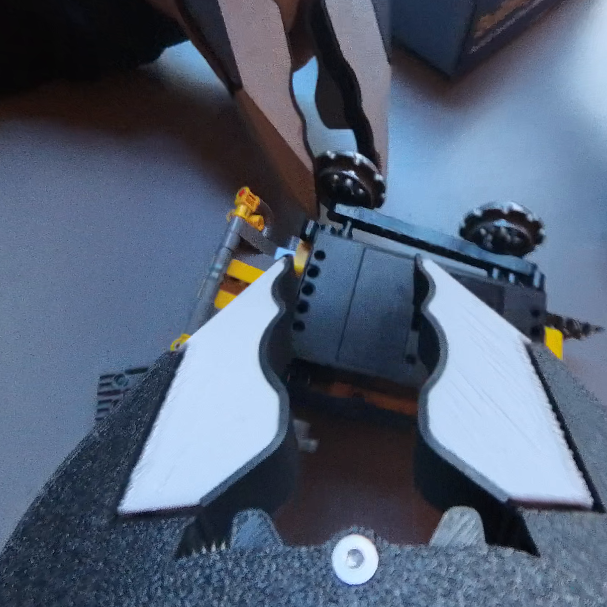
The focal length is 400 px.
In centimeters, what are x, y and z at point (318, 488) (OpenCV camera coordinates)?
(1.0, 8.7, 19.1)

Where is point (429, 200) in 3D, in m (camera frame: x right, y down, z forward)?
(0.081, -0.065, 0.241)

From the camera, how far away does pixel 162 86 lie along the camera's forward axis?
0.299 meters

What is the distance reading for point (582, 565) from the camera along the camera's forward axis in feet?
0.163

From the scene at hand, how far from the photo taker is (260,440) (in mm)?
73

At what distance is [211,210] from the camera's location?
25.6 cm

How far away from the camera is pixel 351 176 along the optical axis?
183mm

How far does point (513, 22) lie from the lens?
0.263m

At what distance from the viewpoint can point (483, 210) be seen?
0.561 ft

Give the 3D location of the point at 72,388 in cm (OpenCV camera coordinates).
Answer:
(-11.4, 4.3, 22.5)

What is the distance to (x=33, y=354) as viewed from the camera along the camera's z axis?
0.768 feet

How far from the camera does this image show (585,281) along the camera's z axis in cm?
20.9
